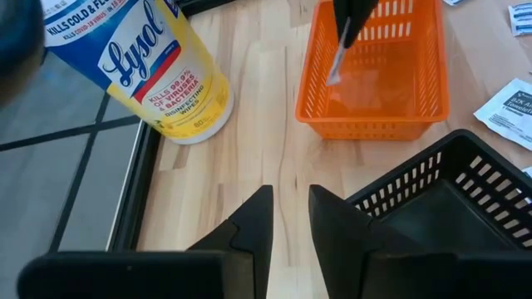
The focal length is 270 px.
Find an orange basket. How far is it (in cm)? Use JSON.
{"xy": [378, 71], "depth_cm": 29.0}
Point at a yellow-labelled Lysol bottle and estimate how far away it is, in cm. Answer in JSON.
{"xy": [136, 67], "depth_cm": 22.7}
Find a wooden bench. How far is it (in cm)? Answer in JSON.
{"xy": [258, 108], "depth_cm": 32.8}
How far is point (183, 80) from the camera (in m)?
0.259
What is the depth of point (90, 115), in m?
2.029
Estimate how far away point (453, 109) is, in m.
0.246
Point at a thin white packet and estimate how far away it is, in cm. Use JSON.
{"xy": [337, 61], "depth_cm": 24.9}
